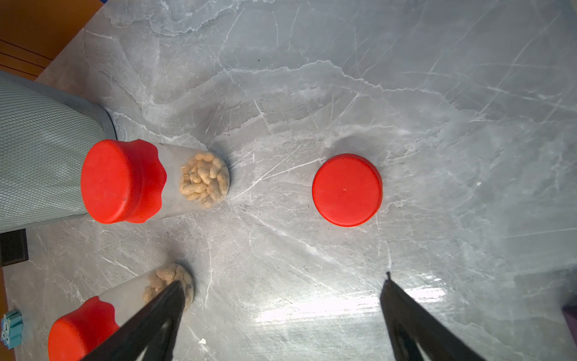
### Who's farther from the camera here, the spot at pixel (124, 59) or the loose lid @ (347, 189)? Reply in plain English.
As for the spot at pixel (124, 59) and the loose lid @ (347, 189), the farther away is the spot at pixel (124, 59).

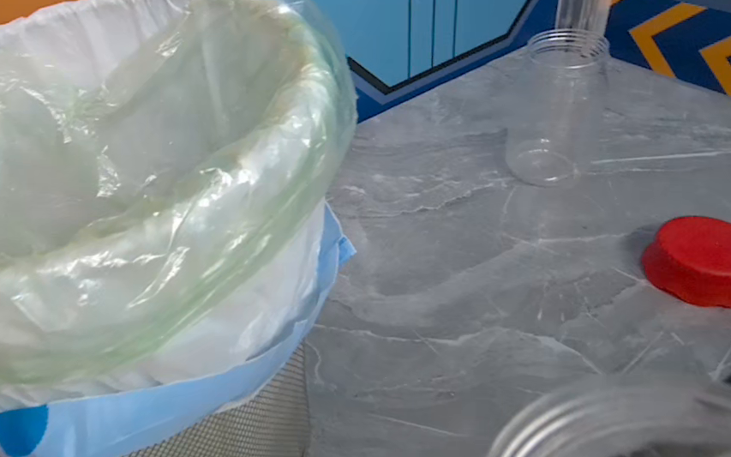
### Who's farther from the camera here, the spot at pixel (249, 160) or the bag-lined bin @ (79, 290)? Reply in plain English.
As for the spot at pixel (249, 160) and the bag-lined bin @ (79, 290), the farther away is the spot at pixel (249, 160).

